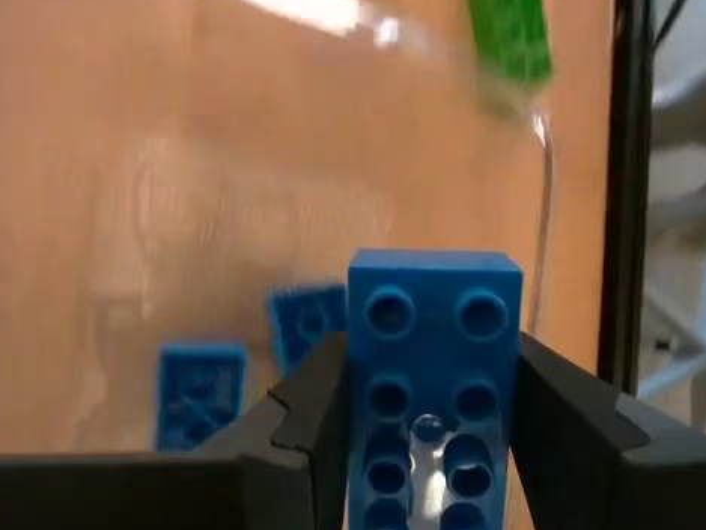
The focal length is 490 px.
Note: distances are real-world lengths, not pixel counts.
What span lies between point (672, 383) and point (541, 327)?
1.060 metres

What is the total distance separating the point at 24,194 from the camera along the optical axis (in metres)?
0.195

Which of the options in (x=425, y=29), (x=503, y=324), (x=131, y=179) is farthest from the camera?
(x=425, y=29)

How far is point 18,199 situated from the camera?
0.194 metres

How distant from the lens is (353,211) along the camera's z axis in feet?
0.819

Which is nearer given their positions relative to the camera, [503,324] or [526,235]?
[503,324]

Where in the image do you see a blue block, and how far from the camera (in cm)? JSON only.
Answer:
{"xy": [429, 369], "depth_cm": 8.6}

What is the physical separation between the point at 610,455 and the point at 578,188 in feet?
0.961

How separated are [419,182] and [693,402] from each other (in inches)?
50.31

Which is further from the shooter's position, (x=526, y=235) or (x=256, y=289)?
(x=526, y=235)

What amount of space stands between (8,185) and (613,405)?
218 mm

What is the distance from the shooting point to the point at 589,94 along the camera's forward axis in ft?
1.053

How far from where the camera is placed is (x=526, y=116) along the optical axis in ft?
0.983

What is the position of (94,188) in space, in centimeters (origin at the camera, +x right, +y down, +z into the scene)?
(-10.6, -3.1, 20.4)

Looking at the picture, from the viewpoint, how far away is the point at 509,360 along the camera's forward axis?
0.086m

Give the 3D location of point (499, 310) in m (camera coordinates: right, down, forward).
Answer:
(0.025, 0.008, 0.083)

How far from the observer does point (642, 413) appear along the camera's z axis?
65mm

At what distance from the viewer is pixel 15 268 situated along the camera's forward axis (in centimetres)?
19.3
